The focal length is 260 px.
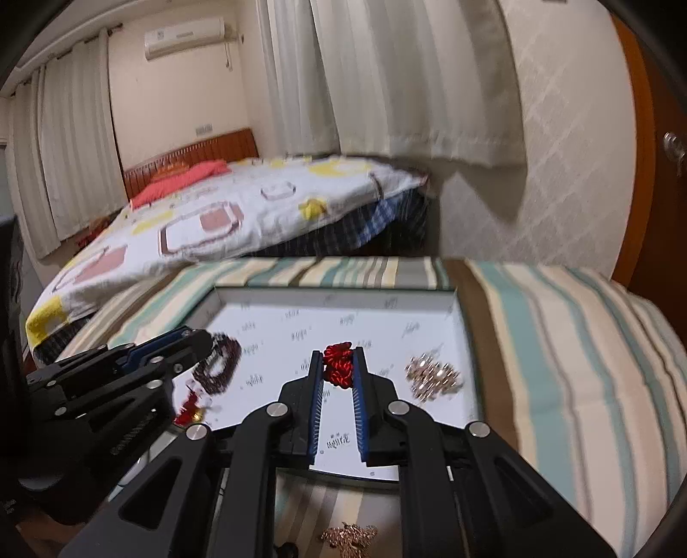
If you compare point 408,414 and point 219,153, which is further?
point 219,153

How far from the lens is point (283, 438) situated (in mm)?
66

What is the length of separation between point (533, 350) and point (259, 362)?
30.1 cm

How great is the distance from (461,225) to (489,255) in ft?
0.48

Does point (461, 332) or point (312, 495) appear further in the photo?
point (461, 332)

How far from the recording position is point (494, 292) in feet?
0.97

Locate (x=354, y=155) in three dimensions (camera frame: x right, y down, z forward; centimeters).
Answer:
(8.6, -63.5, 108.6)

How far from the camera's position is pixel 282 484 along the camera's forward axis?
0.527 feet

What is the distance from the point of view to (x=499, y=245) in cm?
74.3

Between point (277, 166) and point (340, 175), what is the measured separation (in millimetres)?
666

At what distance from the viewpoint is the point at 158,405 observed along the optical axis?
0.241 ft

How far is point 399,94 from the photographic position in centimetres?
66.2

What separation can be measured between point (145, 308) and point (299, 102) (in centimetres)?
123.8

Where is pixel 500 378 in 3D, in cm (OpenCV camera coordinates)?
(15.7, 8.0, 20.6)

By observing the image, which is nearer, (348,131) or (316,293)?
(316,293)

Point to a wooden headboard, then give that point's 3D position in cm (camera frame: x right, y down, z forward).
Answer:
(189, 152), at (-142.1, -137.8, 198.9)

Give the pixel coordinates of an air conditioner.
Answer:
[185, 36]

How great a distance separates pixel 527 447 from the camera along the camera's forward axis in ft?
0.47

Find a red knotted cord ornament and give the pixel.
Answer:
(339,366)

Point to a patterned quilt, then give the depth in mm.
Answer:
[241,214], 715 mm

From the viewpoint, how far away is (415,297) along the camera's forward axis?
0.29m
